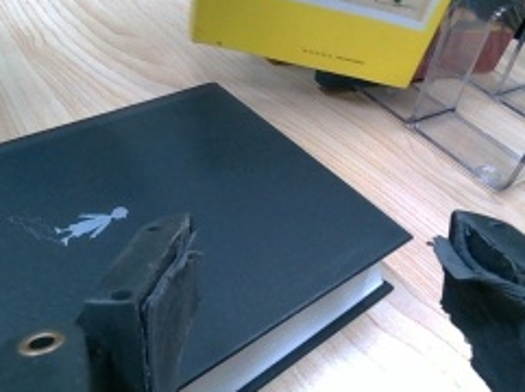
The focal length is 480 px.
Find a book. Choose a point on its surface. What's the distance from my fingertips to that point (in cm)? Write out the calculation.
Where the fingertips would meet: pixel (319, 239), depth ≈ 11.2 cm
Book: pixel (330, 9), depth ≈ 28.6 cm
Ahead = object depth - fingertip depth = 28.6 - 11.2 = 17.4 cm
Right of the fingertips ≈ 2.0 cm
Down from the fingertips ≈ -12.9 cm
Total distance = sqrt(ahead^2 + right^2 + down^2) = sqrt(17.4^2 + 2.0^2 + (-12.9)^2) = 21.8 cm
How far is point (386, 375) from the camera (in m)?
0.19
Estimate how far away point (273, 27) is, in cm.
29.2
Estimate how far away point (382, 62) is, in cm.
30.7
